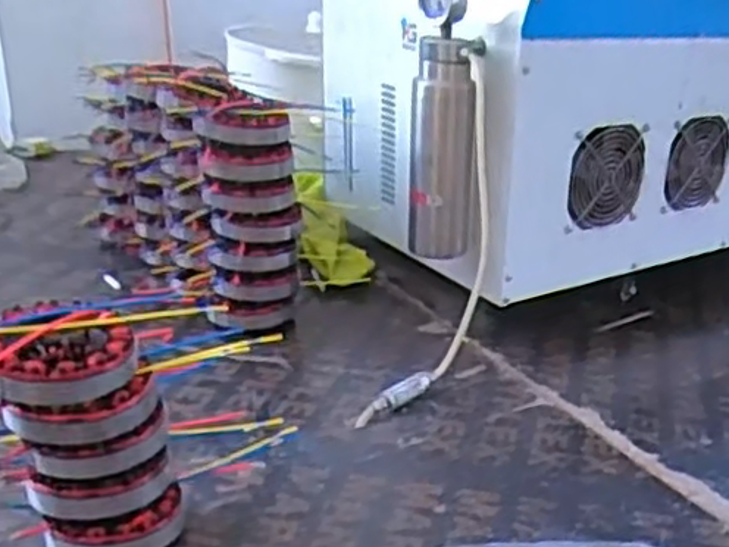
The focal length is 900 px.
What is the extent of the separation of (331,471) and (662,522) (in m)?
0.267

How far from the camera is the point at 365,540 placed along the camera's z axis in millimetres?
662

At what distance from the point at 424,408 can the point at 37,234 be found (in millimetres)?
606

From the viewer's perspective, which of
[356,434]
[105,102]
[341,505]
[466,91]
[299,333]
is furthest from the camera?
[105,102]

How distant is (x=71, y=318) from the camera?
2.051 ft

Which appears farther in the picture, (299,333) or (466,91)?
(299,333)

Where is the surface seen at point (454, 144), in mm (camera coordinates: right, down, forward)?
(91, -126, 898)

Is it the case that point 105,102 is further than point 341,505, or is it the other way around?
point 105,102

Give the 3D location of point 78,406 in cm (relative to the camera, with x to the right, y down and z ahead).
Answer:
(-16.7, 8.2, 59.7)

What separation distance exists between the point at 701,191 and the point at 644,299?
0.151 m

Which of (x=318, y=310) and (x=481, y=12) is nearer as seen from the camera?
(x=481, y=12)

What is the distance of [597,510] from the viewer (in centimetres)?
68.3

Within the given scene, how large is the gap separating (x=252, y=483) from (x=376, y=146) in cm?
48.4

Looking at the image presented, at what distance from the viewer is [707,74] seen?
0.991 metres

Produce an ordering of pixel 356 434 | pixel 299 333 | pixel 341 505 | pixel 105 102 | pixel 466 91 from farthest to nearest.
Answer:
1. pixel 105 102
2. pixel 299 333
3. pixel 466 91
4. pixel 356 434
5. pixel 341 505

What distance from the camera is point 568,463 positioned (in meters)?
0.744

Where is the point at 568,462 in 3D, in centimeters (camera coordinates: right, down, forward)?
(17.2, 16.1, 74.6)

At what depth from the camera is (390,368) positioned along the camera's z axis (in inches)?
35.42

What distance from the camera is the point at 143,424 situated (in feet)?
2.088

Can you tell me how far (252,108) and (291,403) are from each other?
29.2cm

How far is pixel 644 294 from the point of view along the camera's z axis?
1101mm

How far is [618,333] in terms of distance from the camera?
0.998 metres

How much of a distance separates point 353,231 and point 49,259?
0.341 metres
